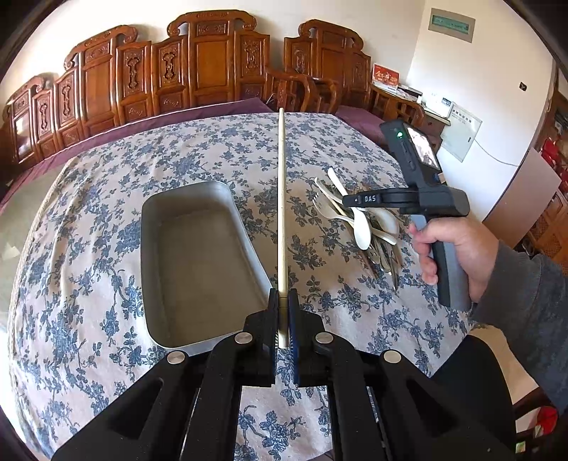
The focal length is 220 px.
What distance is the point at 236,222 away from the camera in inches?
11.97

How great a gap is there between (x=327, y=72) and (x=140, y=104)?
121.9cm

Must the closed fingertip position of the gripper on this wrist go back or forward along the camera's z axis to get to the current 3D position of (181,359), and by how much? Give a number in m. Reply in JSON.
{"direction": "back", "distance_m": 0.065}

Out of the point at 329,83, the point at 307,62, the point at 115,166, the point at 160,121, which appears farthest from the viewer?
the point at 307,62

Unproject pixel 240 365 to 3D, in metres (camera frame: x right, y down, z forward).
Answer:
(-0.016, 0.046, 0.070)

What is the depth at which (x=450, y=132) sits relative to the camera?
4.066 ft

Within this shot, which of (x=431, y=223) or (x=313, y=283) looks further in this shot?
(x=313, y=283)

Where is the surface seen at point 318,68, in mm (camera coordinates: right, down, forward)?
(234, -1161, 1120)

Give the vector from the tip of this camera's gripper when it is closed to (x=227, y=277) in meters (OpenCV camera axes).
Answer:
(-0.069, 0.010, 0.126)

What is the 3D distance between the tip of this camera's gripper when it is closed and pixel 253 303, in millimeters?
121

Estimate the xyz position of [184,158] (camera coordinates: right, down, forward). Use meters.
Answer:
(-0.220, -0.183, 0.423)

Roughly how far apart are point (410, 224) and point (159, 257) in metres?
0.32

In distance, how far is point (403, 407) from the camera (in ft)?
0.14

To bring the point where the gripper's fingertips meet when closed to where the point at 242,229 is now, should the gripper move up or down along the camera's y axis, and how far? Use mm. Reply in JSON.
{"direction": "up", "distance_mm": 48}

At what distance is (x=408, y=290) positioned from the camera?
27.3 cm

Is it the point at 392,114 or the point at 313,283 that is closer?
the point at 313,283

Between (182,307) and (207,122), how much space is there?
1.881 ft

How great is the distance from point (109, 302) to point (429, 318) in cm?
43.1

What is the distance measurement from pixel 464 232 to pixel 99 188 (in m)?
0.61

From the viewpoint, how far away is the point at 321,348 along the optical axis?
0.07m

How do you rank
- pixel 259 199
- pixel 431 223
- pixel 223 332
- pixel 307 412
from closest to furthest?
1. pixel 307 412
2. pixel 431 223
3. pixel 223 332
4. pixel 259 199

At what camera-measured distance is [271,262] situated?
0.28 meters

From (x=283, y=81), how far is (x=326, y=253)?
1004 millimetres

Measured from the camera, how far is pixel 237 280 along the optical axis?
25.7cm

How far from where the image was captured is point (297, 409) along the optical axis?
0.17 metres

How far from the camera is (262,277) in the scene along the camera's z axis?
22.9 centimetres
